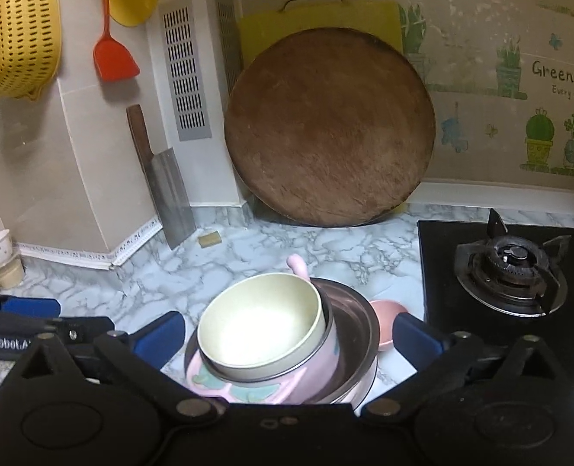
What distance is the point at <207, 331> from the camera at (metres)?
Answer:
around 0.277 m
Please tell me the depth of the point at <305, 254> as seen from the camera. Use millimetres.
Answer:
around 577 mm
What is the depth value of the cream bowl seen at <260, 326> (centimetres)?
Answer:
around 30.3 cm
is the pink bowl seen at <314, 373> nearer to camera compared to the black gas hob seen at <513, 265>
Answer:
yes
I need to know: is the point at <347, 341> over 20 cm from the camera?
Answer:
yes
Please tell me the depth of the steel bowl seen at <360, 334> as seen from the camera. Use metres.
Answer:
around 0.279 m
